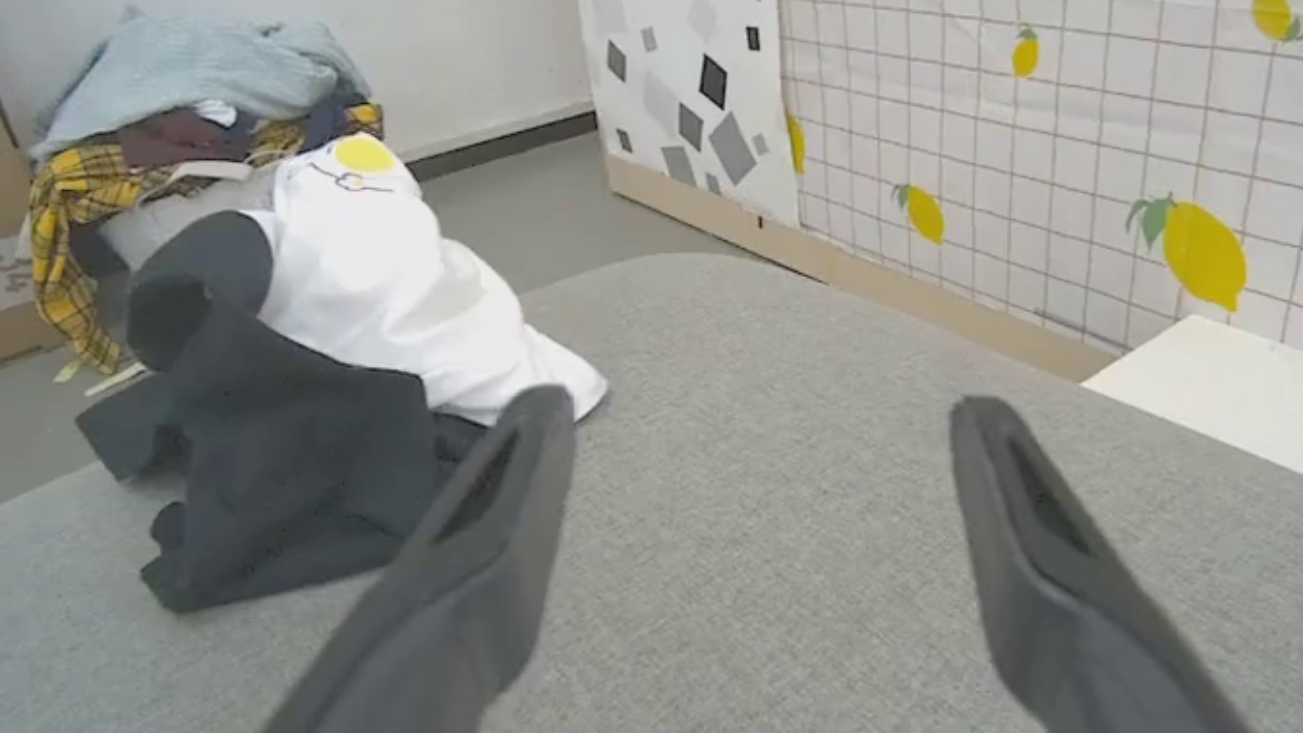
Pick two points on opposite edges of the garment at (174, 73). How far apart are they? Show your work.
Physical size ≈ 38.9 cm
Endpoints: (68, 92), (339, 46)
Apparent size = √((339 - 68)² + (92 - 46)²) = 275 px
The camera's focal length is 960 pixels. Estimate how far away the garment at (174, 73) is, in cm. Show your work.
Depth = focal length · physical size / apparent size = 960 · 38.9 / 275 = 135.8 cm
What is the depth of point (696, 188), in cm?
155.7
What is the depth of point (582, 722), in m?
0.267
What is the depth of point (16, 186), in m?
1.408
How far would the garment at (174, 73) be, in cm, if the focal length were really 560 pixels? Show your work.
Depth = focal length · physical size / apparent size = 560 · 38.9 / 275 = 79.2 cm
